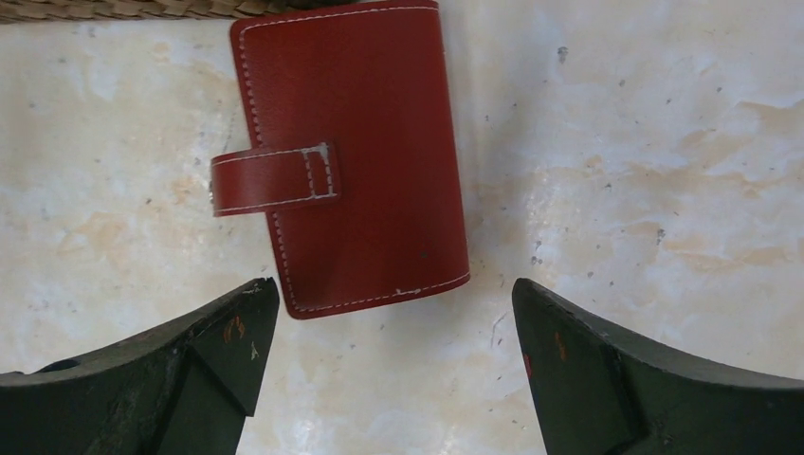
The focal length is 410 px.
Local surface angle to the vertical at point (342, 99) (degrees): 77
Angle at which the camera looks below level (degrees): 76
